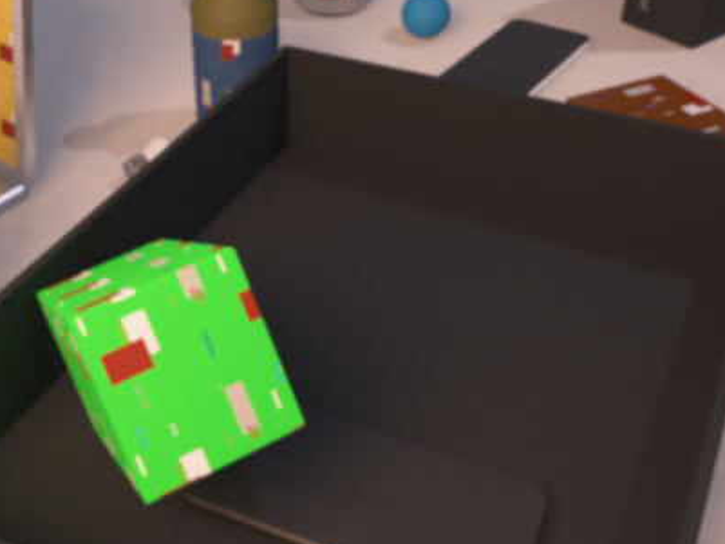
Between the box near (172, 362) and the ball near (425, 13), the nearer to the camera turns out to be the box.
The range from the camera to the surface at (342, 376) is 20.5 inches.
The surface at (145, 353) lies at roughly 14.2 inches from the camera.
